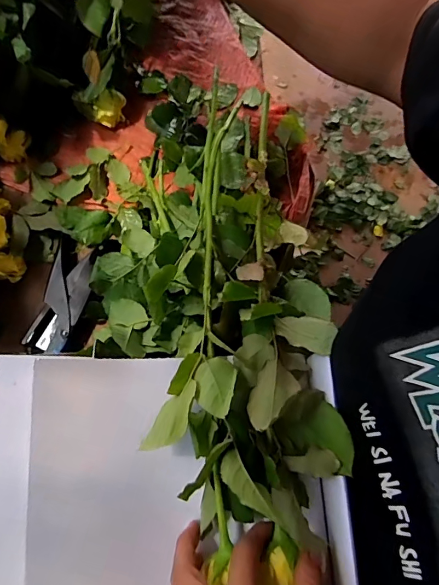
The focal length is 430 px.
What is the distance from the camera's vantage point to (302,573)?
27.1cm

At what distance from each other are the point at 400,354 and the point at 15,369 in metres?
0.253

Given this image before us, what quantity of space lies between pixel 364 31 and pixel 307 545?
396mm

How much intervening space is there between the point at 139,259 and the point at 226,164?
15.1 cm

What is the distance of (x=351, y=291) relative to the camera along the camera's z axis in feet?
4.669

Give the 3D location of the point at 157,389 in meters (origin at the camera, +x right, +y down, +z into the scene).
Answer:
(-0.048, 0.074, 0.331)

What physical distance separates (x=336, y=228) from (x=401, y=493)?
1312 mm

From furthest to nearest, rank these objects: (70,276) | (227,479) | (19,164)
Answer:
(19,164), (70,276), (227,479)

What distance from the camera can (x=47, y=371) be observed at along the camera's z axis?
0.301 metres

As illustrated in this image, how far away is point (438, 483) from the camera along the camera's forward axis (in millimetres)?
245

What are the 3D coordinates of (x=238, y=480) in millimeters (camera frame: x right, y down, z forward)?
(12, 121, 277)

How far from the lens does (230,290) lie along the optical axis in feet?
1.069

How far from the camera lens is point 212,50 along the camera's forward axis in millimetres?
639

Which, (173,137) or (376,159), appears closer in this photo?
(173,137)

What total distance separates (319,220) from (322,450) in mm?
1276

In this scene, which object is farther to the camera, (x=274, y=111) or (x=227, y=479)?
(x=274, y=111)

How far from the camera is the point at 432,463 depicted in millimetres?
248

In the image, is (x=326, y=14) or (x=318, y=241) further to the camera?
(x=318, y=241)

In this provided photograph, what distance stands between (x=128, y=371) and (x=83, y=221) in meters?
0.280

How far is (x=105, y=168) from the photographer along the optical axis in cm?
56.8

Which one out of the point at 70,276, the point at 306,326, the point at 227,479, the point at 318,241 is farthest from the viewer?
the point at 318,241

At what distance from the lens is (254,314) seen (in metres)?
0.311

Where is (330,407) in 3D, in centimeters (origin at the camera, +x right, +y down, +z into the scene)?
(8.1, 8.3, 31.3)
